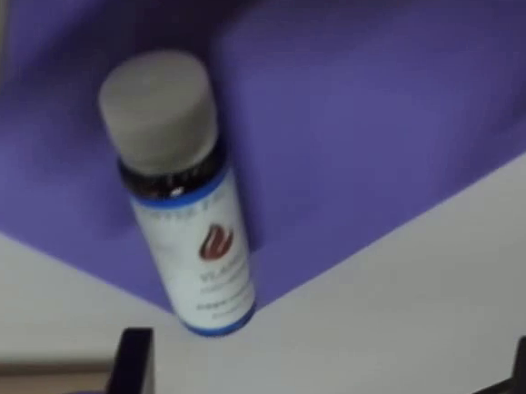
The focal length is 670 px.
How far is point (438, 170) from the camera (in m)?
0.19
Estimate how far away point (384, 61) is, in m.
0.15
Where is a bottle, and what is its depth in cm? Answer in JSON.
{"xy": [157, 107], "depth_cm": 13.3}
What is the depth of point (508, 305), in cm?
25.7
